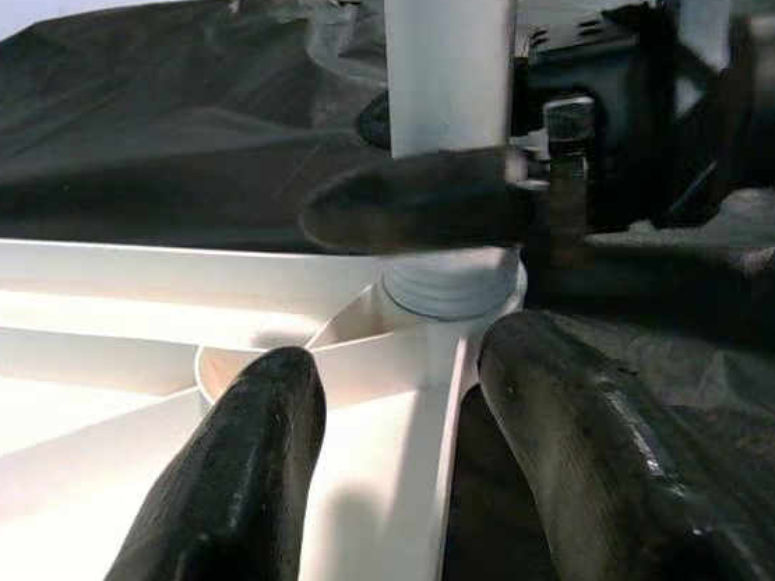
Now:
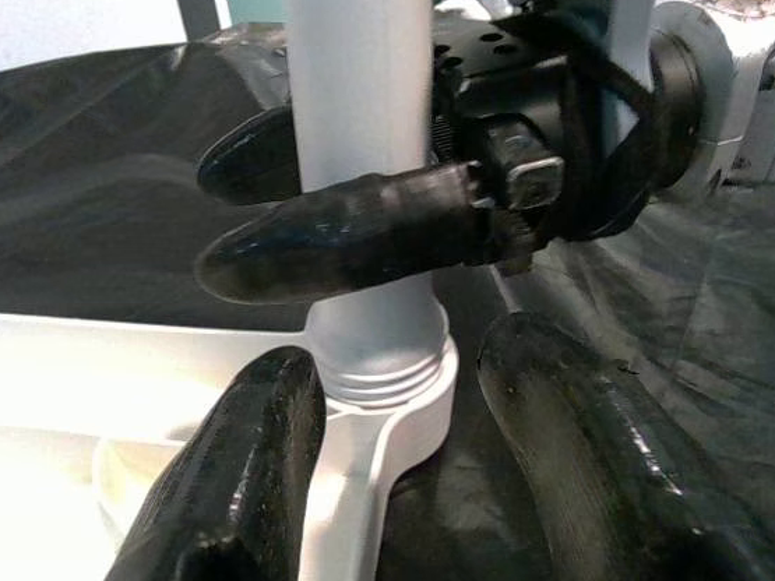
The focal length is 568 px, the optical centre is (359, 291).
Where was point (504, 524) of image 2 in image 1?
hidden
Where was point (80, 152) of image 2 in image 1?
[138, 101]
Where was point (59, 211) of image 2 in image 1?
[121, 155]
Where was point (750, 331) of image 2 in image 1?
out of view
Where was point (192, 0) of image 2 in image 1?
out of view
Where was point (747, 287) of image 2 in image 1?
out of view
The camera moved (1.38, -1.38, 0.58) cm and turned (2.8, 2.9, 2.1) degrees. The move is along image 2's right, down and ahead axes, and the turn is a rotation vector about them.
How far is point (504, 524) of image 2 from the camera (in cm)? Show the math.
Match in image 1: hidden, so can't triangulate
Depth ≈ 17.6 cm
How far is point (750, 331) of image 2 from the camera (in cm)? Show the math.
Match in image 1: out of view, so can't triangulate
Depth ≈ 22.8 cm
